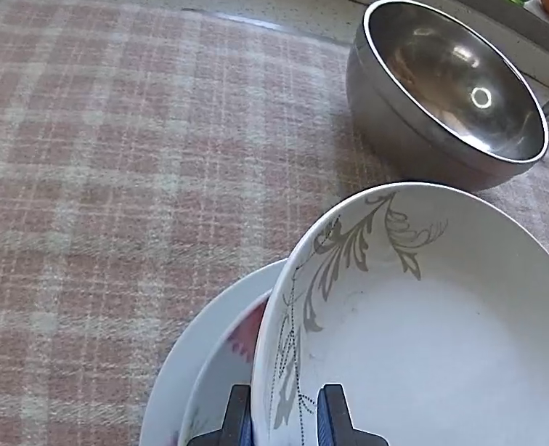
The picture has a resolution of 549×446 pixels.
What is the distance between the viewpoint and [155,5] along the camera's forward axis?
353 millimetres

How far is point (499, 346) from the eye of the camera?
0.176 m

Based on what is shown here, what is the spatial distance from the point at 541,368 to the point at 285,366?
13.1cm

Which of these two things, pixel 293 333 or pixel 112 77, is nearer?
pixel 293 333

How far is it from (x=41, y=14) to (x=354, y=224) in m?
0.275

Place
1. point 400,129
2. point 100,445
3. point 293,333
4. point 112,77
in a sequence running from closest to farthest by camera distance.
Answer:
1. point 293,333
2. point 100,445
3. point 400,129
4. point 112,77

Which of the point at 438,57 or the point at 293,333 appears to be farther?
the point at 438,57

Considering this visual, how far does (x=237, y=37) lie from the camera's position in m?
0.314

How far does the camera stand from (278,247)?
23.2 centimetres

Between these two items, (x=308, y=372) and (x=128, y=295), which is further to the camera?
(x=128, y=295)

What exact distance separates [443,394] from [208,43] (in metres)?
0.267

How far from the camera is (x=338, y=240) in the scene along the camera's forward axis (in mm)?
151

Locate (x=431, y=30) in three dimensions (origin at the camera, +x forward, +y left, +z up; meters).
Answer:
(0.293, -0.112, 0.145)

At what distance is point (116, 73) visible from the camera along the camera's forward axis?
0.848 ft

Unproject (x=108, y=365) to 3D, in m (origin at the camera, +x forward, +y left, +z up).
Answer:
(0.180, 0.074, -0.061)

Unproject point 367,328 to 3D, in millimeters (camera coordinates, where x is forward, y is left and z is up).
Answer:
(156, -34, -38)

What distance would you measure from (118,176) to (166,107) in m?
0.057

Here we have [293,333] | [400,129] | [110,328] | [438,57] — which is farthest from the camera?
[438,57]

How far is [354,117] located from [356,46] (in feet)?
0.156

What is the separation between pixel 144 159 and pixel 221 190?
0.150ft

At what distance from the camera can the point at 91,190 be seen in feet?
0.708

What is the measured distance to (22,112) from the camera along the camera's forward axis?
0.224 meters

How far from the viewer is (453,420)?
15.3cm
